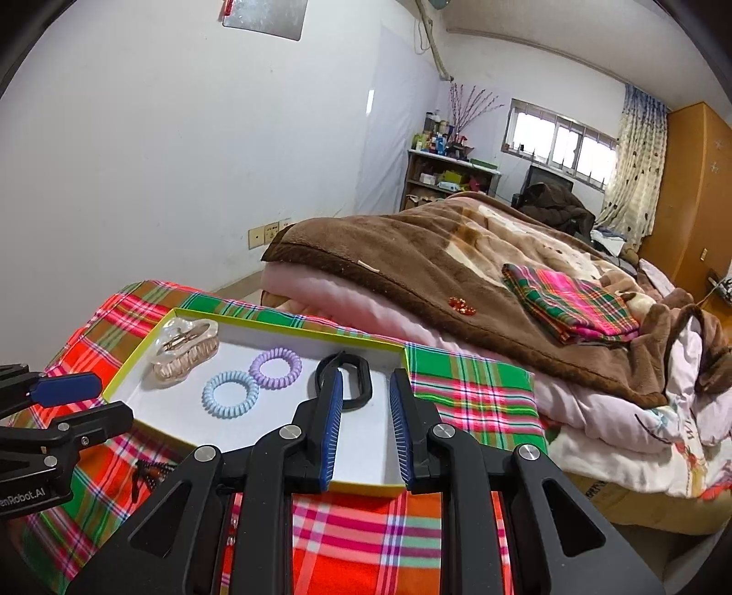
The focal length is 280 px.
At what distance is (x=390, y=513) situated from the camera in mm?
171

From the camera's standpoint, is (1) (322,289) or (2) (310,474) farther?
(1) (322,289)

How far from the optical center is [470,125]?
6.460 ft

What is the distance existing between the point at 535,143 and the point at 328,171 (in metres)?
1.869

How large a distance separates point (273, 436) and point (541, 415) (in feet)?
1.554

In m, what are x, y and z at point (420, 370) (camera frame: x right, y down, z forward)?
(0.063, 0.070, 0.305)

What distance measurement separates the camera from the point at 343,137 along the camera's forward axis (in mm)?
1332

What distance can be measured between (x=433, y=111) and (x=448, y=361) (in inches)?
100.21

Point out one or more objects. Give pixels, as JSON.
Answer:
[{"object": "black band", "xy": [352, 380]}]

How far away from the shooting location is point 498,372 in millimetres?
315

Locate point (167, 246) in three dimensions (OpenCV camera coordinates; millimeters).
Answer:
(-690, -215, 799)

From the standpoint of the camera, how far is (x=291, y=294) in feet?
1.636

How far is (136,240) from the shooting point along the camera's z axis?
0.680 meters

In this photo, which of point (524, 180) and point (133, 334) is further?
point (524, 180)

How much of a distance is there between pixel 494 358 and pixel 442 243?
1.082 ft

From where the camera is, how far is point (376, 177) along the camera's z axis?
178.9 centimetres

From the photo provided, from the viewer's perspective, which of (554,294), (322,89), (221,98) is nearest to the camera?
(554,294)

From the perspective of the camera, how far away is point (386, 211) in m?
2.113
